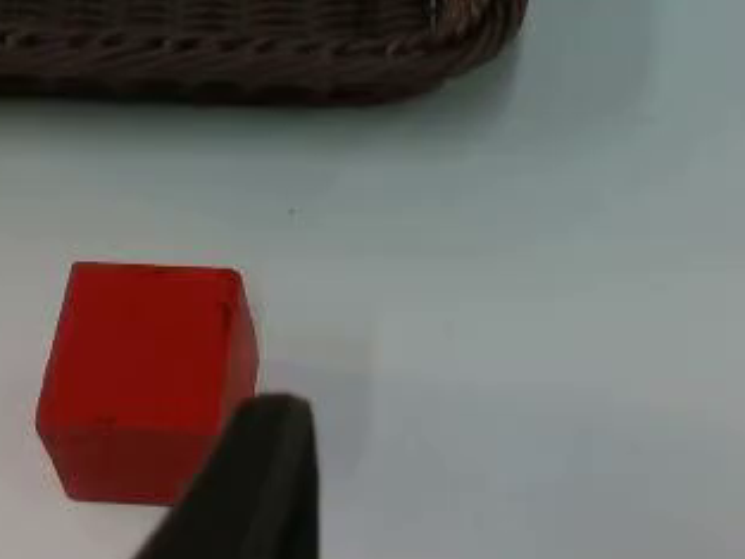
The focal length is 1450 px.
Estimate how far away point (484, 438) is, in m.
0.418
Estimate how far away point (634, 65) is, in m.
0.507
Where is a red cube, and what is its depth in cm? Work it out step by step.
Pixel: (153, 353)
Edges: (140, 503), (153, 268)
Apparent span = sqrt((153 - 140)**2 + (503 - 268)**2) = 235 px
True span ~ 6.6 cm
Depth = focal length * true span / apparent span = 1450 * 6.6 / 235 = 40.7 cm
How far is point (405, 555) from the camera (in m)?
0.397
